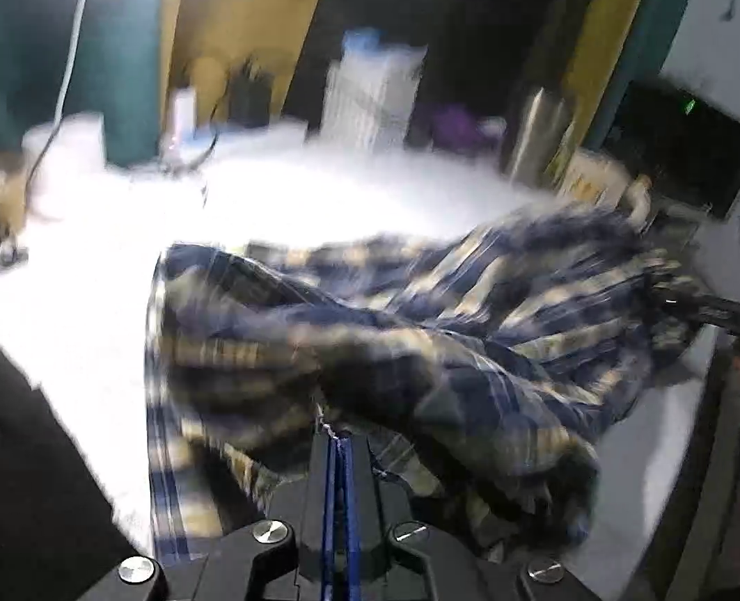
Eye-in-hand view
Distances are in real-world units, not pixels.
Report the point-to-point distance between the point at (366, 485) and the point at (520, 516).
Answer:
10.5 centimeters
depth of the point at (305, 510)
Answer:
8.4 centimeters
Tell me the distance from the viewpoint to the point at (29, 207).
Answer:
31.0 centimeters
